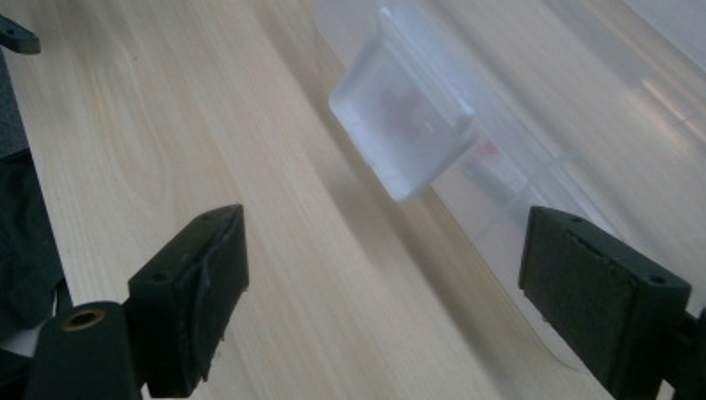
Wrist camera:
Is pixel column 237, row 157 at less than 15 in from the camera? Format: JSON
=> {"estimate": true}
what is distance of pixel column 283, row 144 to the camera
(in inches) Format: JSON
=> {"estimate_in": 10}
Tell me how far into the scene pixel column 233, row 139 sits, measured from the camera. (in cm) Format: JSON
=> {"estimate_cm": 25}
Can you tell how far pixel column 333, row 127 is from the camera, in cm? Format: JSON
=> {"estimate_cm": 25}
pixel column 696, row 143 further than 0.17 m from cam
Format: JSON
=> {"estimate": true}
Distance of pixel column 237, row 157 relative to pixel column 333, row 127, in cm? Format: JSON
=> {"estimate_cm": 6}
